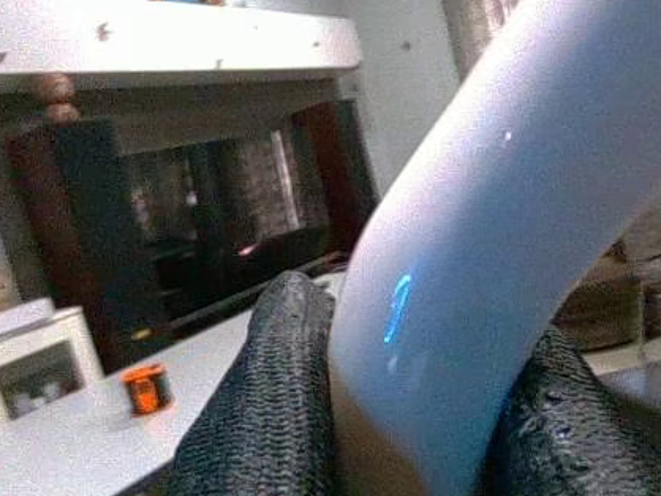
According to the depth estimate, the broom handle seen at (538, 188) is 65 millimetres from the camera.
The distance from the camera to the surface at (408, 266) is 69 millimetres.
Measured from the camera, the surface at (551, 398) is 64 millimetres away.
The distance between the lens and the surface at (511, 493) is 60 millimetres.
